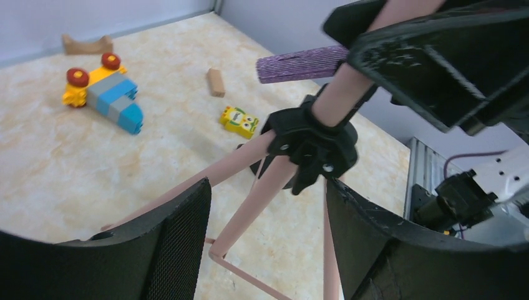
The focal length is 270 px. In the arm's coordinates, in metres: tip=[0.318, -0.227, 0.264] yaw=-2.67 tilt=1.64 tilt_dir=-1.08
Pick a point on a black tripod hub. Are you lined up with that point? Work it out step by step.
Black tripod hub: at (310, 141)
Going straight down, the gripper lands: below the image
Error right in the image ≈ 0.019 m
Error up in the image ≈ 0.023 m
Image right, in the arm's axes = (cos(yaw), sin(yaw)) = (cos(-2.67), sin(-2.67)) = (-0.891, -0.454)
Image up, in the arm's axes = (-sin(yaw), cos(yaw)) = (0.454, -0.891)
Move = error right × image right + error up × image up = 0.019 × (-0.891, -0.454) + 0.023 × (0.454, -0.891) = (-0.006, -0.029) m
New position = tip + move = (0.318, -0.227) + (-0.006, -0.029) = (0.312, -0.256) m
Distance to move = √((-0.006)² + (-0.029)²) = 0.030 m
Lined up (within 0.02 m)? 0.030 ≥ 0.02, so no
